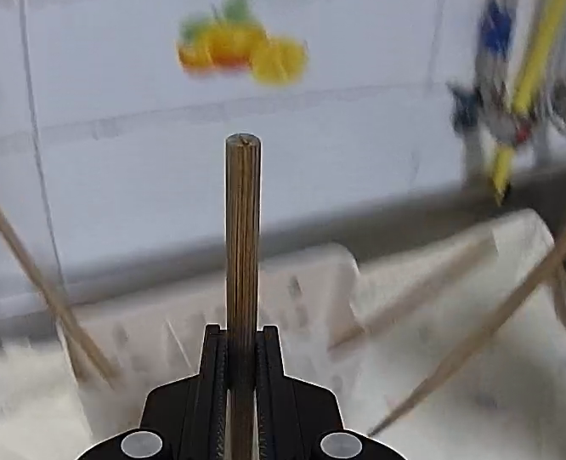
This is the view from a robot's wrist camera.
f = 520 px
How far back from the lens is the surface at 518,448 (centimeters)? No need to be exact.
That's 39 centimeters.
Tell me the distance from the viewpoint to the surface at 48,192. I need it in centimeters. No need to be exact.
It's about 33 centimeters away.
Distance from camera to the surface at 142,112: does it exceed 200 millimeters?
yes
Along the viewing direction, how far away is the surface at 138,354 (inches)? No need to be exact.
The camera is 13 inches from the surface at 138,354.
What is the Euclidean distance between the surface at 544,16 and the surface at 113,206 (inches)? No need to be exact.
Close to 17 inches.
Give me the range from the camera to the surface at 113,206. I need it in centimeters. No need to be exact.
Roughly 36 centimeters.
